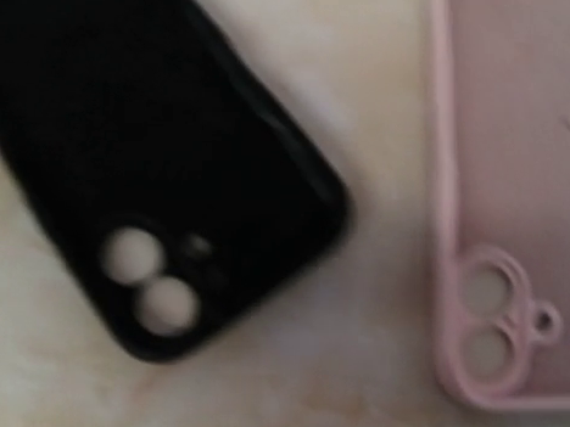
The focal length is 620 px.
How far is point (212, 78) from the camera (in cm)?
18.6
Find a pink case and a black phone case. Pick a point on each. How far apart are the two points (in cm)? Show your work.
Pink case: at (552, 169), depth ≈ 17.9 cm
Black phone case: at (124, 113), depth ≈ 18.4 cm
Gap across the image ≈ 13.1 cm
Depth gap = 18.4 - 17.9 = 0.5 cm
Distance = √(gap across the image² + depth gap²) = √(13.1² + 0.5²) = 13.1 cm
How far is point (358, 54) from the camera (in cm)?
19.5
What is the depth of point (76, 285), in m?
0.175
